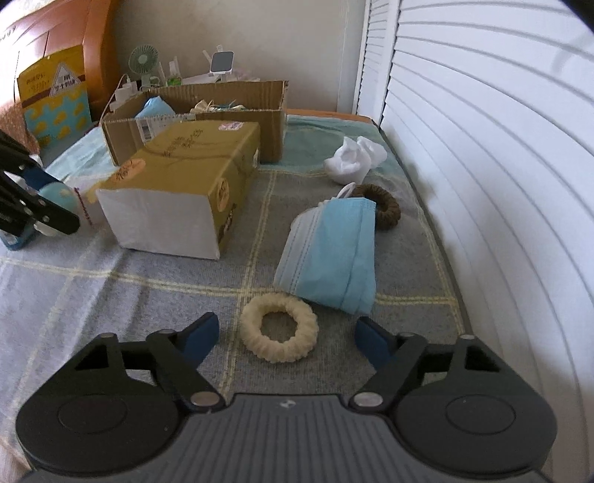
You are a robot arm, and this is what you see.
Input: depth of the surface at x=125, y=175
[inches]
Output: About 6.7 in.
Input: Depth estimate for the surface at x=112, y=130, please. [inches]
Output: About 10.2 in.
Input: Who is nearer to the camera, the surface at x=456, y=136 or the surface at x=353, y=87?
Output: The surface at x=456, y=136.
Input: Would you say the surface at x=241, y=321 is behind the surface at x=164, y=139, depth-wise, from the camera's view? Yes or no?
Output: No.
Input: Report the depth value at the surface at x=488, y=130. [inches]
Output: About 6.0 in.
